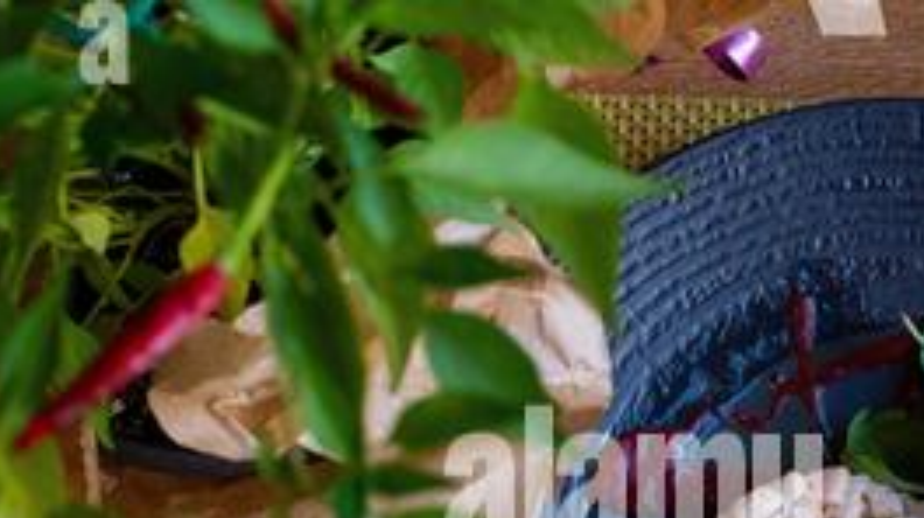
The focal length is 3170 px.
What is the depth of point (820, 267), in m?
0.98
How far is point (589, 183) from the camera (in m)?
0.63
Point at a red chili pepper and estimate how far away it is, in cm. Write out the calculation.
Position in the image: (131, 351)
Edges: (15, 446), (225, 274)
Size in pixels = sqrt((225 - 15)^2 + (446 - 274)^2) = 271 px
Real size ≈ 5.4 cm
Depth = focal length * real size / size in pixels = 3170 * 5.4 / 271 = 63.2 cm
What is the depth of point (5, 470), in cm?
64.3
